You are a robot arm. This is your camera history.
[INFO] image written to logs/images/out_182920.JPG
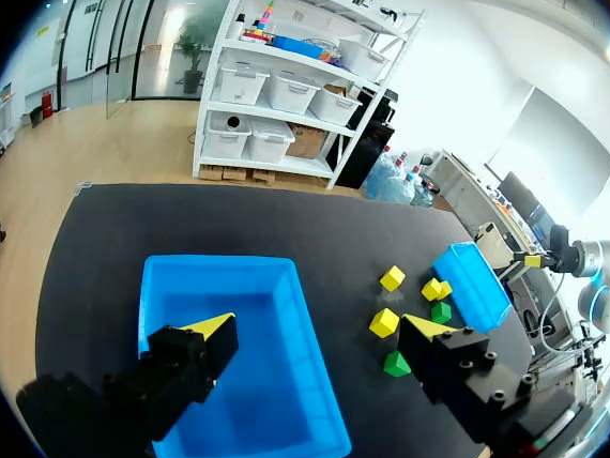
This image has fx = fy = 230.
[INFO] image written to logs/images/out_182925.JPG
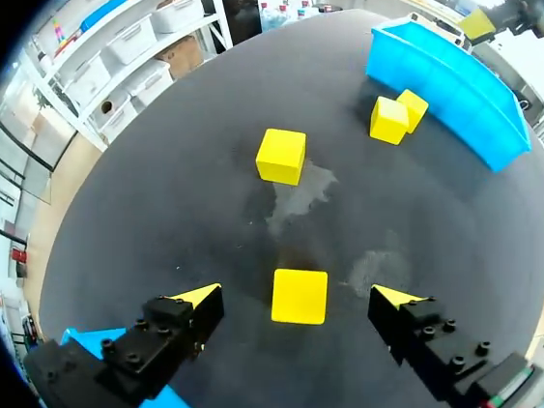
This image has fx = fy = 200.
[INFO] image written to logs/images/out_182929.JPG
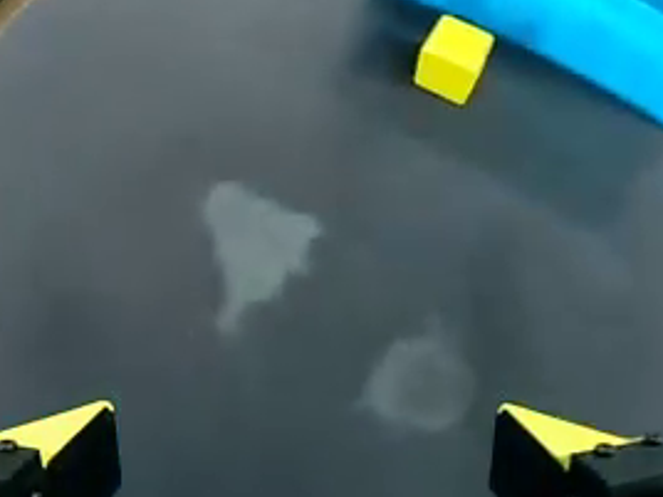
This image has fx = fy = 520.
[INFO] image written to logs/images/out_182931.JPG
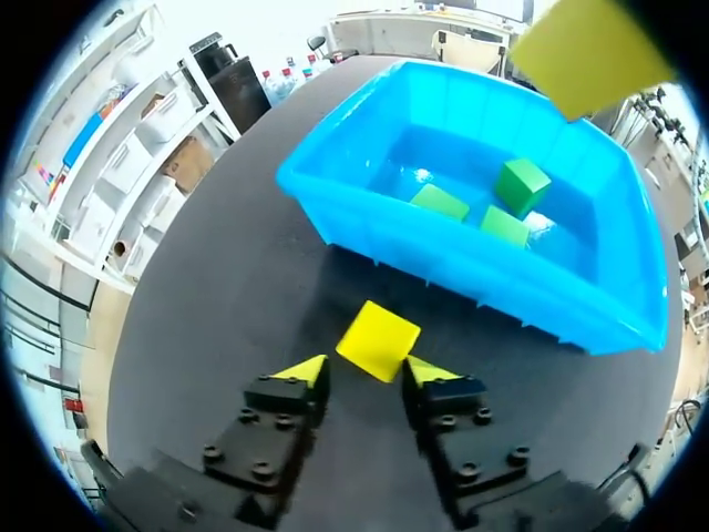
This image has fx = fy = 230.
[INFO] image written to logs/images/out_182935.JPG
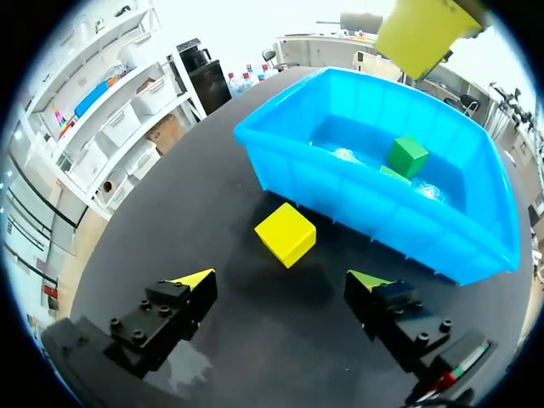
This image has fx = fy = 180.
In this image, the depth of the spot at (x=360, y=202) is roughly 0.1 m.
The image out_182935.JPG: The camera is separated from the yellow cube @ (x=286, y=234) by 0.1 m.
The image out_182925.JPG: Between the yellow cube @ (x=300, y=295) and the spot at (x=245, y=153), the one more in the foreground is the yellow cube @ (x=300, y=295).
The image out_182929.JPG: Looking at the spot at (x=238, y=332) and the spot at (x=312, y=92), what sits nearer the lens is the spot at (x=238, y=332).
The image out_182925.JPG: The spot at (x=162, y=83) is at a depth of 1.0 m.
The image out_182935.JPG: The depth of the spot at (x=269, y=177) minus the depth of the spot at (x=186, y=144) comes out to -0.1 m.
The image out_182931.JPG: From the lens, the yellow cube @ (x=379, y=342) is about 0.1 m away.
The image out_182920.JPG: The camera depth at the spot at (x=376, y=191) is 1.9 m.
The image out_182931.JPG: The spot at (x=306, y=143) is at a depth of 0.1 m.
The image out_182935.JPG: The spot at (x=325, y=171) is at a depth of 0.1 m.
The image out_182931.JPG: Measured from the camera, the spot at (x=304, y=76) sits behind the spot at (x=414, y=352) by 0.8 m.
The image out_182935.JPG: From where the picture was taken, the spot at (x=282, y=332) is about 0.1 m away.
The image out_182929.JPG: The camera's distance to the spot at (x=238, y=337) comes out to 0.2 m.
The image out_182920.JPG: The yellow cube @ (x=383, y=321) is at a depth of 0.3 m.
